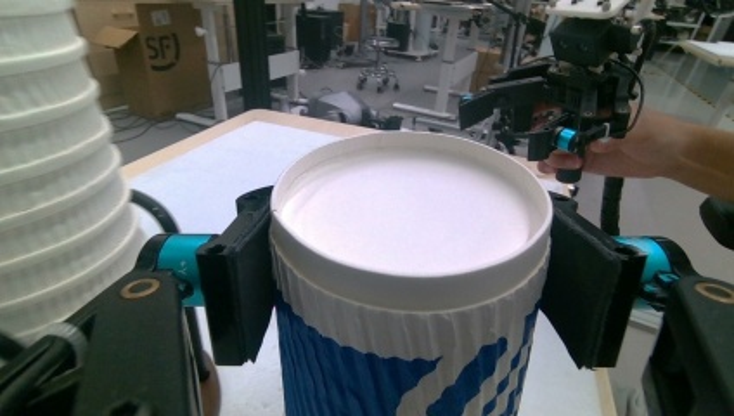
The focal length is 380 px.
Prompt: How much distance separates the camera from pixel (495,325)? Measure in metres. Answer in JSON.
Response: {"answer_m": 0.071}

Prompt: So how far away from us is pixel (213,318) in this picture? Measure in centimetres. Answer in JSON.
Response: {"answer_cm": 7.7}

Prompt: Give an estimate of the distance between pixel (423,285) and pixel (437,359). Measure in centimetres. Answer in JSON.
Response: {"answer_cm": 1.6}

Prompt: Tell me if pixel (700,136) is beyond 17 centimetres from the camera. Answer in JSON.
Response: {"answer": true}

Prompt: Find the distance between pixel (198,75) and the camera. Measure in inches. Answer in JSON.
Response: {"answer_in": 98.1}

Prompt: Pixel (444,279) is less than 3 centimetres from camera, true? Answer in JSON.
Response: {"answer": false}

